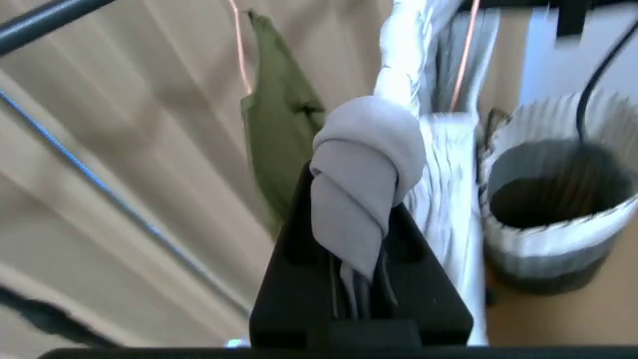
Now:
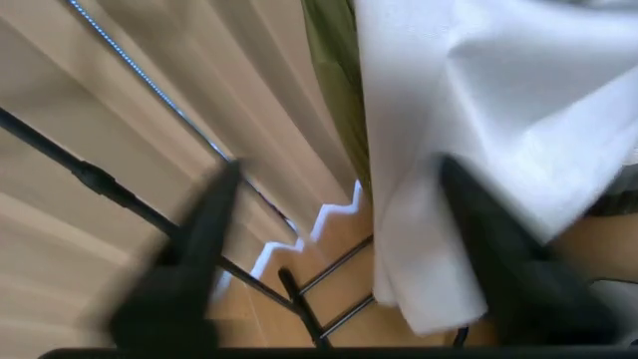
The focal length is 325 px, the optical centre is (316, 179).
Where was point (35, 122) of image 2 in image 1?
out of view
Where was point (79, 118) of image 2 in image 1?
[30, 232]
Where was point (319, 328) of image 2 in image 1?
out of view
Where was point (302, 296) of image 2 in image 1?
out of view
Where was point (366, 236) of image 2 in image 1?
hidden
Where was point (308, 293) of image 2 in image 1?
out of view
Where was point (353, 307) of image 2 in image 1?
out of view
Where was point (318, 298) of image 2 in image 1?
out of view
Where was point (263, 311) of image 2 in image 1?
out of view
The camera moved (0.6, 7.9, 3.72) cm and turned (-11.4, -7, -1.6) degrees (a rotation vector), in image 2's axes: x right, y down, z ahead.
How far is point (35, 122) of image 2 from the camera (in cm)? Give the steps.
In image 1: out of view, so can't triangulate
Estimated depth ~ 57.3 cm
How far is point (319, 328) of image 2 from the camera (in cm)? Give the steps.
In image 1: out of view, so can't triangulate
Estimated depth ~ 106.0 cm
